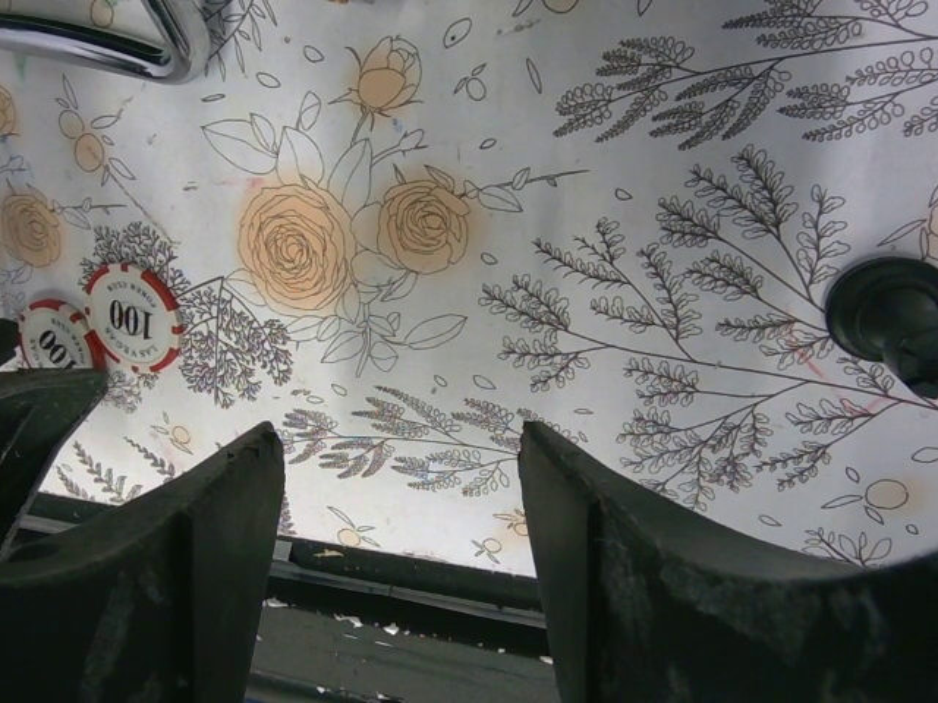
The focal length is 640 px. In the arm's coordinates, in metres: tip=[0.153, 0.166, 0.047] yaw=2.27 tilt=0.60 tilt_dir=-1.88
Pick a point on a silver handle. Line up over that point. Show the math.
Silver handle: at (59, 40)
Where the gripper would land: (454, 368)
Gap right in the picture: about -0.118 m
Gap up in the picture: about 0.091 m
Picture right, in the arm's axes = (cos(yaw), sin(yaw)) = (cos(2.27), sin(2.27)) = (-0.644, 0.765)
Picture up, in the arm's axes = (-sin(yaw), cos(yaw)) = (-0.765, -0.644)
Move = gap right * picture right + gap up * picture up = -0.118 * (-0.644, 0.765) + 0.091 * (-0.765, -0.644) = (0.006, -0.149) m
Goal = tip + move = (0.153, 0.166) + (0.006, -0.149) = (0.159, 0.017) m
Distance to move = sqrt(0.006^2 + (-0.149)^2) = 0.149 m
Lined up to begin with (within 0.02 m)? 0.149 >= 0.02, so no
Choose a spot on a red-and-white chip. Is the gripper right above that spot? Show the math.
Red-and-white chip: at (132, 306)
Where the gripper would land: (454, 368)
Gap right in the picture: about -0.114 m
Gap up in the picture: about 0.009 m
Picture right, in the arm's axes = (cos(yaw), sin(yaw)) = (cos(2.27), sin(2.27)) = (-0.644, 0.765)
Picture up, in the arm's axes = (-sin(yaw), cos(yaw)) = (-0.765, -0.644)
Move = gap right * picture right + gap up * picture up = -0.114 * (-0.644, 0.765) + 0.009 * (-0.765, -0.644) = (0.067, -0.093) m
Goal = tip + move = (0.153, 0.166) + (0.067, -0.093) = (0.220, 0.073) m
Distance to move = sqrt(0.067^2 + (-0.093)^2) = 0.115 m
Lined up (within 0.02 m)? 0.115 >= 0.02, so no
